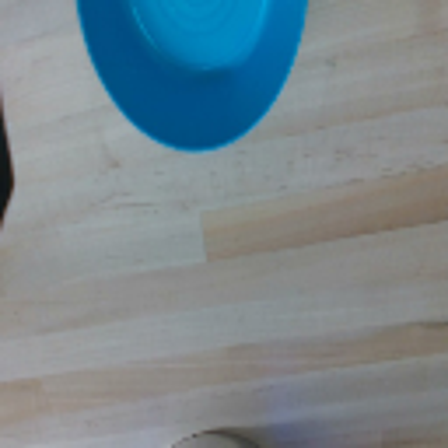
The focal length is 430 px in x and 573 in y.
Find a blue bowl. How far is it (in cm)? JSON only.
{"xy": [194, 75], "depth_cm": 27.3}
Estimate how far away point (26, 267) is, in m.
0.344
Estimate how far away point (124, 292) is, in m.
0.355
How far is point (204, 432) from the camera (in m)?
0.435
